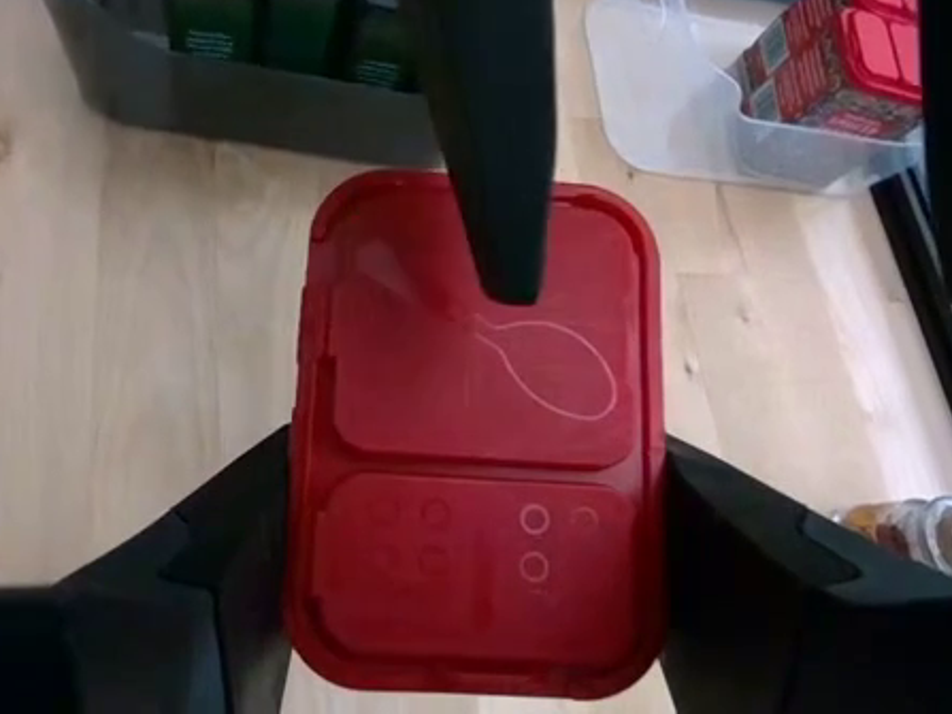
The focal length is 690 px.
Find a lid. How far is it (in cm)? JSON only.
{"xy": [476, 576], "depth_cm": 8.1}
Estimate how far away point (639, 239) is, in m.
0.092
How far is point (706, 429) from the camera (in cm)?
33.2
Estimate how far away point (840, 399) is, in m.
0.362
